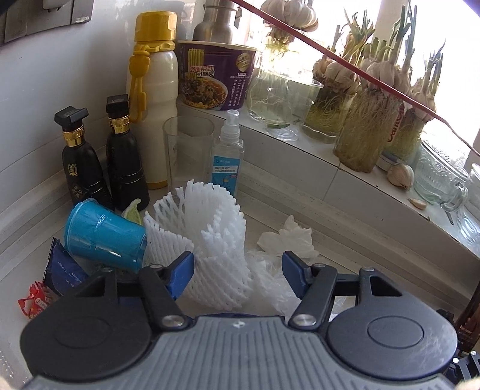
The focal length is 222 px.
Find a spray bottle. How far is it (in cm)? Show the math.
Location: (228, 153)
Edges: (213, 149), (243, 154)
Span in pixels = sqrt((243 - 213)^2 + (154 - 149)^2) = 30 px
Real span: about 3.6 cm
Distance from the camera = focal length * real span / span in pixels = 222 * 3.6 / 30 = 26.6 cm
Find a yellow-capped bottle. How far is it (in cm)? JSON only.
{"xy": [153, 120], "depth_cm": 24.1}
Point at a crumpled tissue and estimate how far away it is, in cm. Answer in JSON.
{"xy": [288, 237], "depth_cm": 24.7}
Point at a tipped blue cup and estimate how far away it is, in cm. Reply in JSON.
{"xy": [105, 237], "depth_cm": 17.9}
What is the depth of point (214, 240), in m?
0.142
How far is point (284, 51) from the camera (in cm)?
24.3
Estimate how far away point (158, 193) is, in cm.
31.2
